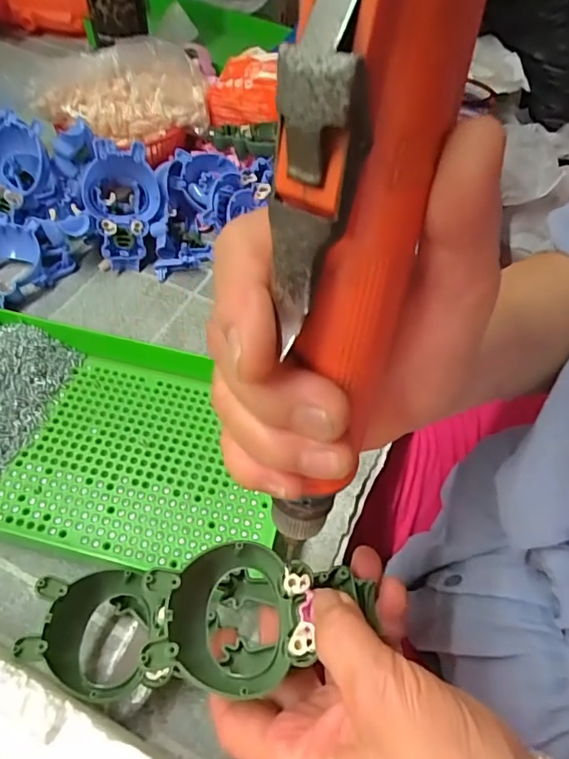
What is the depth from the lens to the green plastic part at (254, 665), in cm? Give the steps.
Edge pixels: (161, 624), (378, 624)
Real size across the line of sight ~ 9.8 cm
Size in pixels = 378 - 161 = 217 px
Focal length ~ 510 px
Depth = focal length * real size / size in pixels = 510 * 9.8 / 217 = 23.0 cm
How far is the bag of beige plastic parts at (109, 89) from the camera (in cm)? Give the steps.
Edge pixels: (34, 110), (207, 78)
Real size across the line of sight ~ 17.1 cm
Size in pixels = sqrt((207 - 34)**2 + (110 - 78)**2) = 176 px
Depth = focal length * real size / size in pixels = 510 * 17.1 / 176 = 49.6 cm
